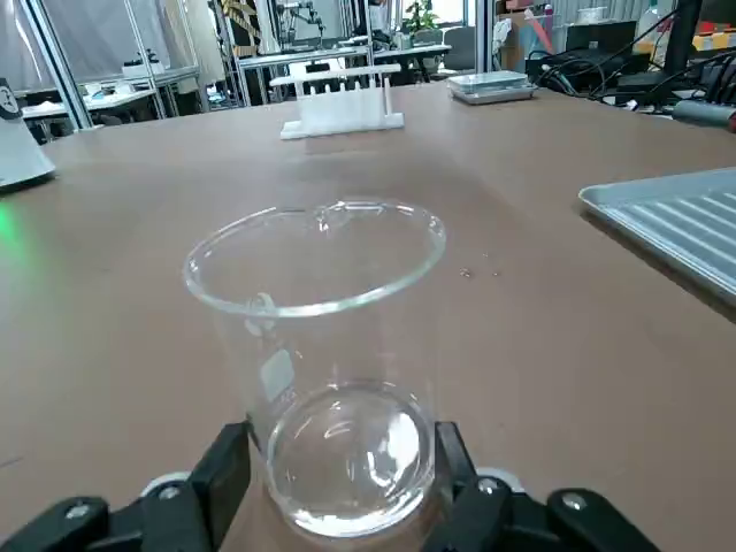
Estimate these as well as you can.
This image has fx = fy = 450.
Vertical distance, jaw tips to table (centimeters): 3
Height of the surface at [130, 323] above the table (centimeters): 0
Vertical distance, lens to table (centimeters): 15
